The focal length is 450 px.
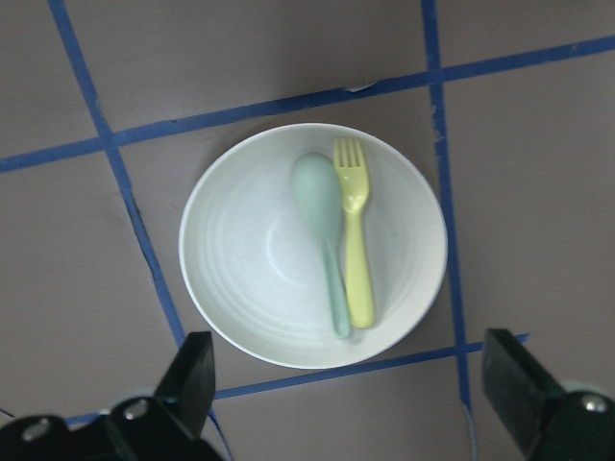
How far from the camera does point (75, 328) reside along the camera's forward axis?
37.9cm

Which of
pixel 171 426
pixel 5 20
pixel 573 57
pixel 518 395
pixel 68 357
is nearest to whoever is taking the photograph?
pixel 171 426

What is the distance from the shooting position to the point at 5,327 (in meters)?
0.376

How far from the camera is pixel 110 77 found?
30.8 centimetres

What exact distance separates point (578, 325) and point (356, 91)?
29.0cm

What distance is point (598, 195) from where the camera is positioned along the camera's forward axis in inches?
14.11

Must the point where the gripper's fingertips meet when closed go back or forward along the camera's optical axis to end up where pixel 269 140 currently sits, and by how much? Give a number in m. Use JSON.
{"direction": "forward", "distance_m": 0.155}

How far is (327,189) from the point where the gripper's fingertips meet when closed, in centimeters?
17.7

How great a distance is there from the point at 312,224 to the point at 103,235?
0.540ft

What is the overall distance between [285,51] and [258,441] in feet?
1.162

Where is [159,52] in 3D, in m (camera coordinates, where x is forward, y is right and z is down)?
(0.304, -0.106, -0.120)

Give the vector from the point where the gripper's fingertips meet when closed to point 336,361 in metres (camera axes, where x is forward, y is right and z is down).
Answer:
(0.213, 0.006, 0.071)

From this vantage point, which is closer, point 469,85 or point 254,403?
point 469,85

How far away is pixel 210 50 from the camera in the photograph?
12.02 inches

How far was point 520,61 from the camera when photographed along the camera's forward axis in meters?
0.318

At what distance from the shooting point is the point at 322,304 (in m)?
0.376

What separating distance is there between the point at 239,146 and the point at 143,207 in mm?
98

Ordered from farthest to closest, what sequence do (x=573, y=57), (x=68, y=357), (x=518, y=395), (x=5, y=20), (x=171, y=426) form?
(x=68, y=357) > (x=573, y=57) > (x=5, y=20) > (x=518, y=395) > (x=171, y=426)

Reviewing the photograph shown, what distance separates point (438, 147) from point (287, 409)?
274 mm

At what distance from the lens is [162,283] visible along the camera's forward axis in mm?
368

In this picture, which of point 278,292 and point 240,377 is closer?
point 278,292

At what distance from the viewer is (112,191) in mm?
338

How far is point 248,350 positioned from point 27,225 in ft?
0.642

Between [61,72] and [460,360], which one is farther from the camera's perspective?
[460,360]

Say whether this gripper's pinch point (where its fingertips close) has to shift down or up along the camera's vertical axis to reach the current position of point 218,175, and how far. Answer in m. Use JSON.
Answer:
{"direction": "up", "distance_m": 0.077}

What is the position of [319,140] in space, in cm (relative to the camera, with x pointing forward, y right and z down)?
(32.6, 0.3, -6.4)

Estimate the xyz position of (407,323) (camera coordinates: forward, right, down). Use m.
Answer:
(0.364, 0.075, 0.076)
